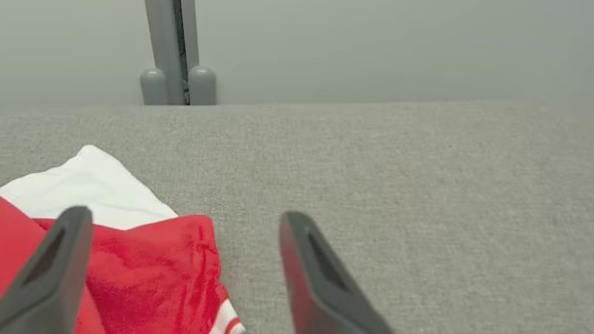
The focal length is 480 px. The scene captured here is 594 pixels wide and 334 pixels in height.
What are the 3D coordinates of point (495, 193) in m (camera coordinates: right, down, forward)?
(0.122, 0.018, 0.334)

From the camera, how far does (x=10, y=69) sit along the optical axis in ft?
2.105

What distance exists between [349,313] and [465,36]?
2.100 feet

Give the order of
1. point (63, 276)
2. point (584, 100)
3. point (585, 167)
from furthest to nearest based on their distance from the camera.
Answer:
point (584, 100)
point (585, 167)
point (63, 276)

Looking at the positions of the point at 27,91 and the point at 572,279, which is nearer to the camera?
the point at 572,279

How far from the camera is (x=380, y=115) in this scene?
40.2 cm

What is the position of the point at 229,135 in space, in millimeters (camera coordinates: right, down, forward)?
(-53, -25, 370)

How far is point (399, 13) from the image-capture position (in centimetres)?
64.1

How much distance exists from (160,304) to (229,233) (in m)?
0.068

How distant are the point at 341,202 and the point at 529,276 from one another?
10.7 centimetres

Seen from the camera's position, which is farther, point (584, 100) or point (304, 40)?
point (584, 100)

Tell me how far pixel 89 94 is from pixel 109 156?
39.9cm

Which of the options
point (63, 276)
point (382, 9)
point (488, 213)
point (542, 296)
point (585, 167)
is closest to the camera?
point (63, 276)

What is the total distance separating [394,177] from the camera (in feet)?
1.111

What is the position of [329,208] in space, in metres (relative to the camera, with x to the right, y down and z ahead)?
(0.019, 0.026, 0.310)

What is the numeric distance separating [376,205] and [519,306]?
92 mm

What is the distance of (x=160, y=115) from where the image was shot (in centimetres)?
39.0

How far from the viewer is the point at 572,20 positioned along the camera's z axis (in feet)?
2.153

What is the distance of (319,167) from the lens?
342mm

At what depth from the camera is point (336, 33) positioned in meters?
0.652

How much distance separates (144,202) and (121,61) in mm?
420

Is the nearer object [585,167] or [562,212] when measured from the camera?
[562,212]

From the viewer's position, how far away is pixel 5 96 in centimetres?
66.9
